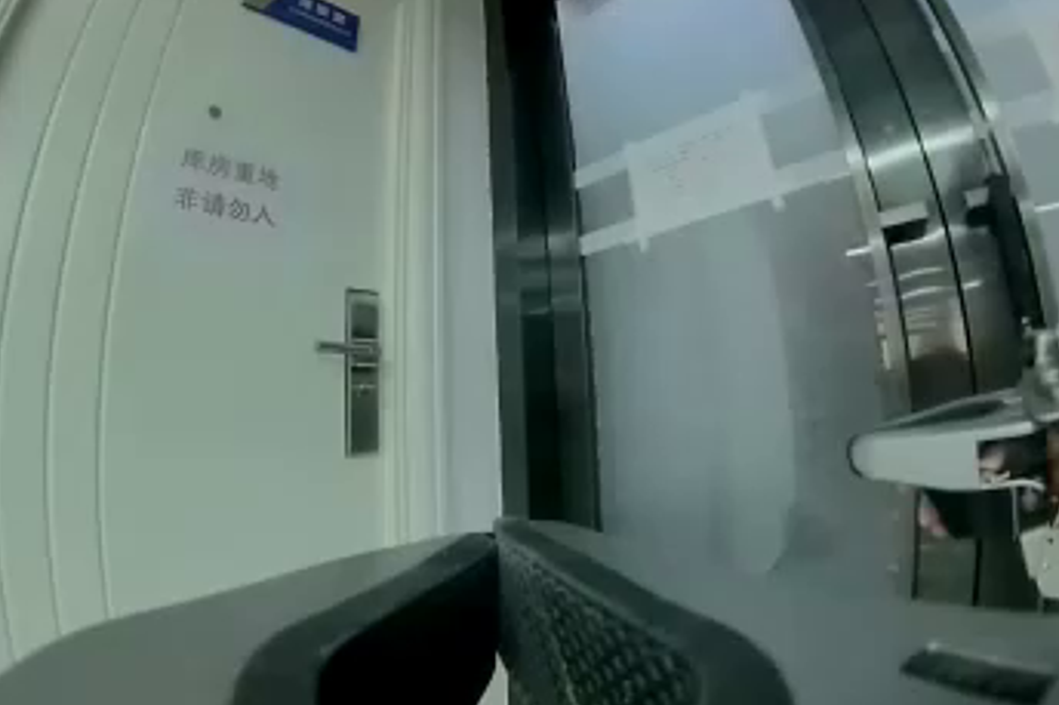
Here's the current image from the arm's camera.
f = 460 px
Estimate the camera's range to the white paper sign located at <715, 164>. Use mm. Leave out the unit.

925

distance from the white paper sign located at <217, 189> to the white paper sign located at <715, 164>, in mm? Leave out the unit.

1008

